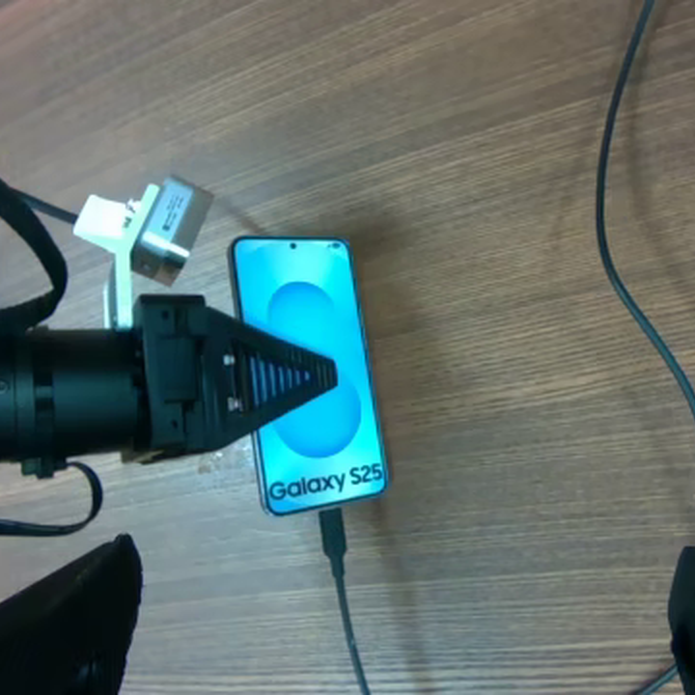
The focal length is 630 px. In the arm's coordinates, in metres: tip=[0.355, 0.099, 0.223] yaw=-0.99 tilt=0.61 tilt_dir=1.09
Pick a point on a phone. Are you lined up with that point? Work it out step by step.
Phone: pixel (319, 446)
Spot straight below the gripper: (558, 459)
Offset right in the picture ~ -0.113 m
Offset up in the picture ~ 0.006 m
Picture right, in the arm's axes = (cos(yaw), sin(yaw)) = (cos(-0.99), sin(-0.99)) = (0.549, -0.836)
Picture up, in the arm's axes = (-sin(yaw), cos(yaw)) = (0.836, 0.549)
Move = offset right * picture right + offset up * picture up = -0.113 * (0.549, -0.836) + 0.006 * (0.836, 0.549) = (-0.057, 0.098) m
New position = tip + move = (0.355, 0.099) + (-0.057, 0.098) = (0.298, 0.197) m
Distance to move = sqrt((-0.057)**2 + 0.098**2) = 0.113 m
Lined up (within 0.02 m)? 0.113 >= 0.02, so no
